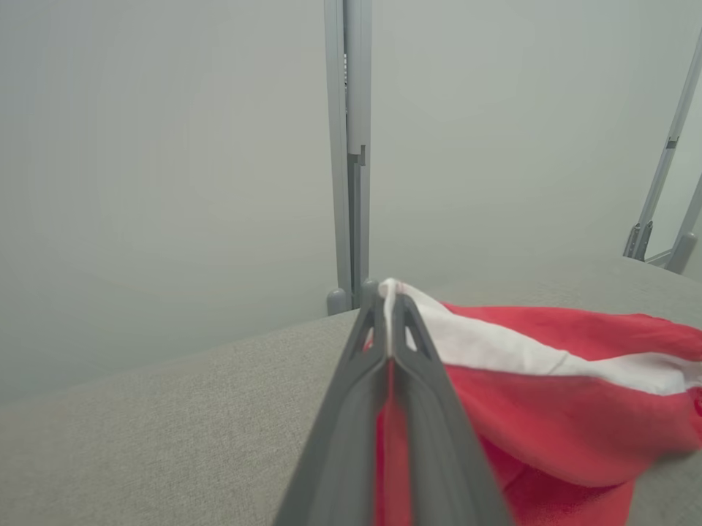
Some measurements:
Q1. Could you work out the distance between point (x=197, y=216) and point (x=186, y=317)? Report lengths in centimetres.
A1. The distance is about 16.5 centimeters.

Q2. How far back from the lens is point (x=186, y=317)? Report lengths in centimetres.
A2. Somewhere near 59.7 centimeters.

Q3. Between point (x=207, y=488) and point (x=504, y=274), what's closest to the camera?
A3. The closer one is point (x=207, y=488).

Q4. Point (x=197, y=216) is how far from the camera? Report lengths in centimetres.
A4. Maybe 54.6 centimeters.

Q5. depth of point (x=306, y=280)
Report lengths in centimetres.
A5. The depth is 66.3 centimeters.

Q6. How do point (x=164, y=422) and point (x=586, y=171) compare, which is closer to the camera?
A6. Point (x=164, y=422), by the look of it.

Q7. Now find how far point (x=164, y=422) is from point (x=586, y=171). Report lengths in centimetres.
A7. Straight line: 97.7 centimeters.

